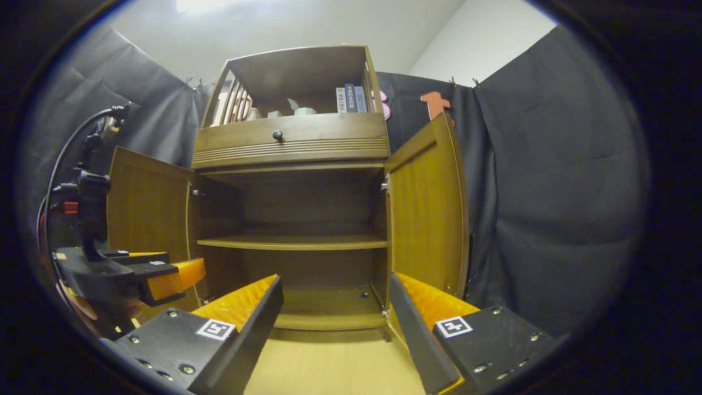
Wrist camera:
front-most of point (177, 229), point (474, 62) ... Point (177, 229)
straight-line distance point (474, 62) to point (299, 121) ... 1517 millimetres
spatial distance point (169, 217) to point (265, 270) ... 543 millimetres
